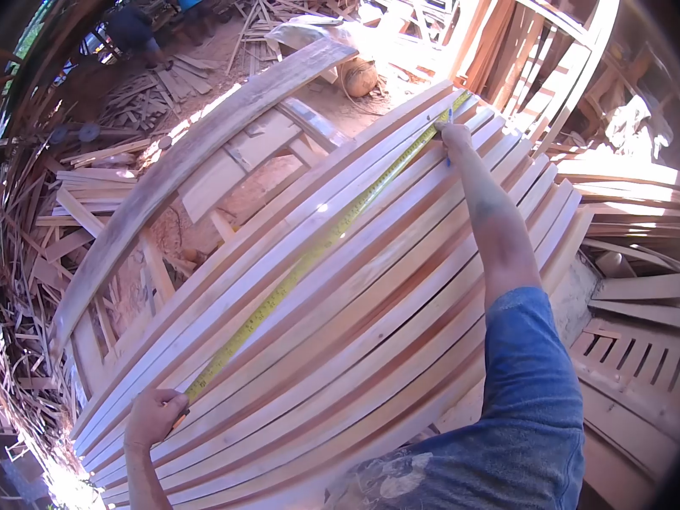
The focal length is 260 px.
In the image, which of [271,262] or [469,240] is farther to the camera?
[271,262]

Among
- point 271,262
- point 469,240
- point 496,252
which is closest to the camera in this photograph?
point 496,252

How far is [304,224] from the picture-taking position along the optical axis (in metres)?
0.529

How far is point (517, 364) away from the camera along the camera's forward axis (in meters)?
0.189

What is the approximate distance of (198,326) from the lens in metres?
0.501

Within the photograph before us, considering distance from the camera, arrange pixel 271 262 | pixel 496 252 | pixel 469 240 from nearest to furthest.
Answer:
pixel 496 252, pixel 469 240, pixel 271 262

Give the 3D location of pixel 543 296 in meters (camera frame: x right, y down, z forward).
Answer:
(0.242, 0.047, 0.237)

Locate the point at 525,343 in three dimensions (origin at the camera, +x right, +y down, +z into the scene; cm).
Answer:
(18.6, 8.6, 20.1)

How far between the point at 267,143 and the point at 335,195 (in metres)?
0.381

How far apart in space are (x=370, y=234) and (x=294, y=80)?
68.8 cm

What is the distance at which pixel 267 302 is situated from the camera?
37.6 cm

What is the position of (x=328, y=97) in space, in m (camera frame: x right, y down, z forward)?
(-0.071, -1.195, 1.723)

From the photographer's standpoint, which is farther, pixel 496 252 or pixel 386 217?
pixel 386 217

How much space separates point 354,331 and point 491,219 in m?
0.293

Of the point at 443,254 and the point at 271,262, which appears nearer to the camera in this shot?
the point at 443,254

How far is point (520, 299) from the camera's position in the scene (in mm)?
236

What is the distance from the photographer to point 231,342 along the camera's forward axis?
354 mm

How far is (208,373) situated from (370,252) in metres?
0.353

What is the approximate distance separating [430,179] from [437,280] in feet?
0.686

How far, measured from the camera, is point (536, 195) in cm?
46.1

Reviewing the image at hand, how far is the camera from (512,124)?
138.4 cm

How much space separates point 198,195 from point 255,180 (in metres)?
1.024

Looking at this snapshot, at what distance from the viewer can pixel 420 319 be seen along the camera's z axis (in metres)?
0.439
